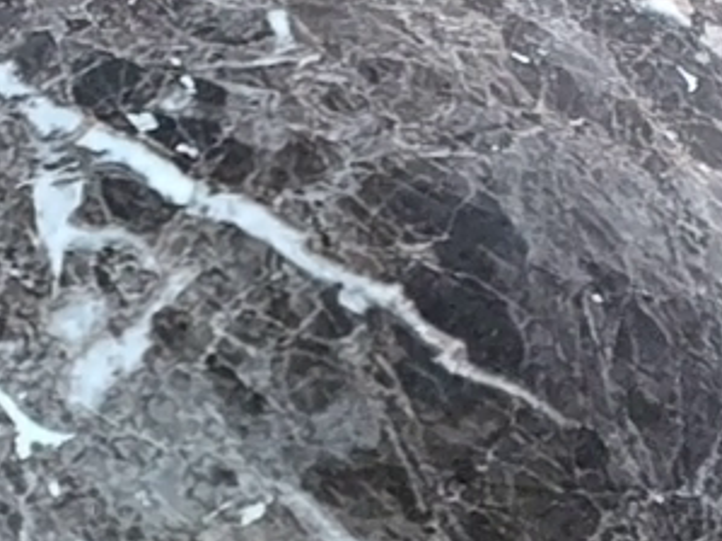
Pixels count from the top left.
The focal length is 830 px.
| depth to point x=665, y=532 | 11.4 cm |
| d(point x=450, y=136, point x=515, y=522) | 6.6 cm |
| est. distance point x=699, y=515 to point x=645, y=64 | 8.7 cm |
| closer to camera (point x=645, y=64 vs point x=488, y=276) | Point x=488, y=276 |
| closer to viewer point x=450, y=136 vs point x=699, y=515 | Point x=699, y=515 |
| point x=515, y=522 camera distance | 11.3 cm |
